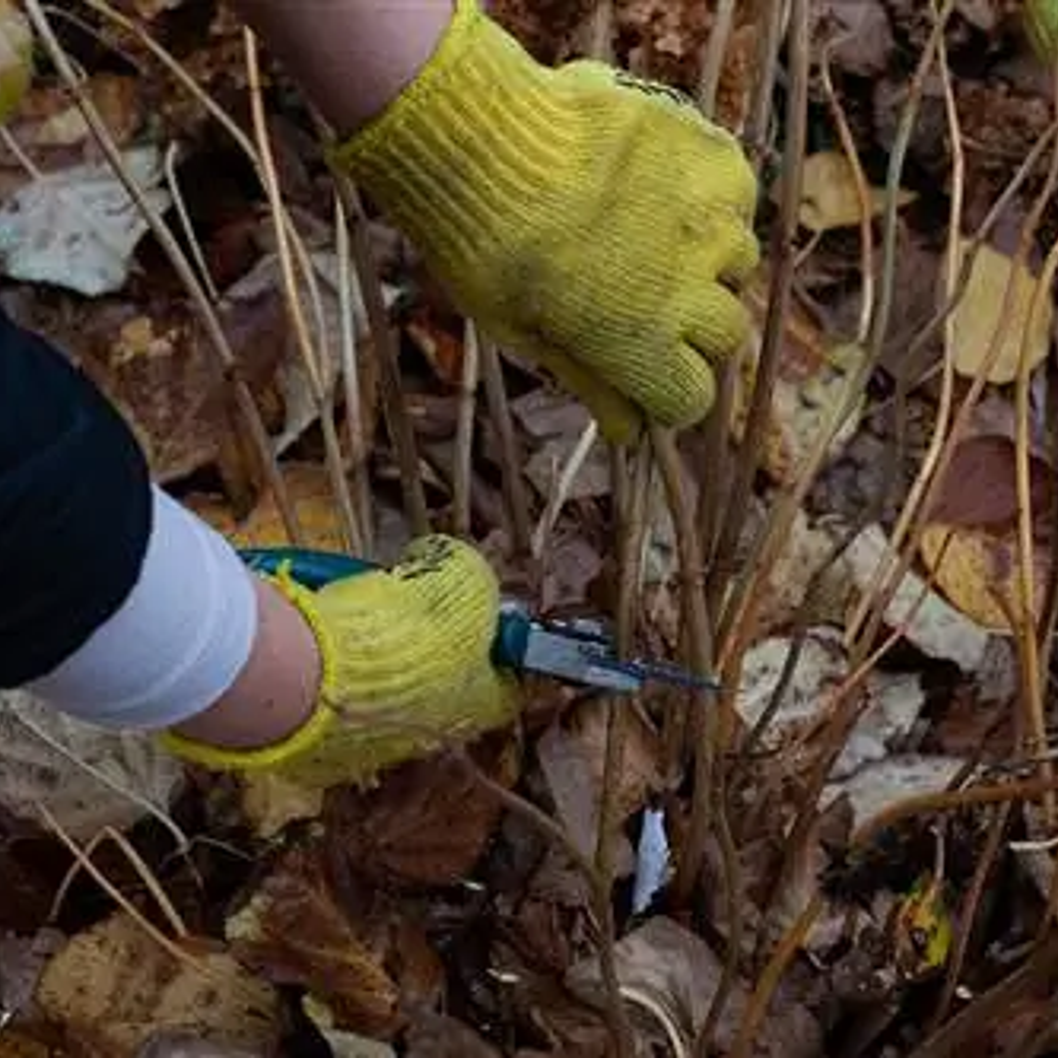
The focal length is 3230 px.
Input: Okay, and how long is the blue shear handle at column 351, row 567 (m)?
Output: 0.13m
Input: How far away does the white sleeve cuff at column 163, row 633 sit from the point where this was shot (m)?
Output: 1.18m
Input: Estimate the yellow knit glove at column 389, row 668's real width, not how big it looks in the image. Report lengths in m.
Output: 0.10m
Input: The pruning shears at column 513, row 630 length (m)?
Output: 0.21m
